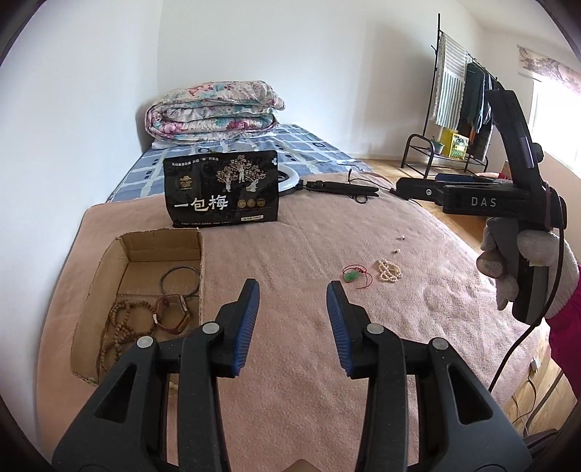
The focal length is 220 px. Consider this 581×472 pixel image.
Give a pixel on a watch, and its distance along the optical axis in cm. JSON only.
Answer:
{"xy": [174, 314], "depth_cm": 26.6}

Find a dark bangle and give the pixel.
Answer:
(180,280)

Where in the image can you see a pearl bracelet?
(390,271)

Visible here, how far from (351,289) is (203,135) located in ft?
3.40

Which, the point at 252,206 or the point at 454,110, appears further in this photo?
the point at 454,110

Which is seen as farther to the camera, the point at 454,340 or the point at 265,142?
the point at 265,142

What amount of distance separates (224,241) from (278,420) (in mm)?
318

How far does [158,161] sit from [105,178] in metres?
0.31

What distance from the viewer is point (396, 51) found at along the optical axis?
141.1 cm

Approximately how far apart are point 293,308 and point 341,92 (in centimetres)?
180.4

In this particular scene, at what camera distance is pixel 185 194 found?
1.321 feet

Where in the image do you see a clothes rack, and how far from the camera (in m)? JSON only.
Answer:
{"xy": [461, 108], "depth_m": 1.497}

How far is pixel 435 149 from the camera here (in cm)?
170.8

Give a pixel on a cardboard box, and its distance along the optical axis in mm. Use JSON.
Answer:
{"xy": [108, 254], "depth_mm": 270}

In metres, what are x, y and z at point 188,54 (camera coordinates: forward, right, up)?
(1.033, -0.682, 1.160)

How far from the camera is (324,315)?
0.30m

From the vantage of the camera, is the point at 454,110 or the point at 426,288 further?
the point at 454,110

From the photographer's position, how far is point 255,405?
0.623 feet

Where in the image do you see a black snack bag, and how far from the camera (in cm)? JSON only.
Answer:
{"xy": [221, 189], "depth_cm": 42.5}

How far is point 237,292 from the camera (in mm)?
320

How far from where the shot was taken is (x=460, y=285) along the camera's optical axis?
0.35m

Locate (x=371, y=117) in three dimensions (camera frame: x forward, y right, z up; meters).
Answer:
(1.777, 0.732, 1.020)

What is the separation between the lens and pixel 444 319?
0.947 ft
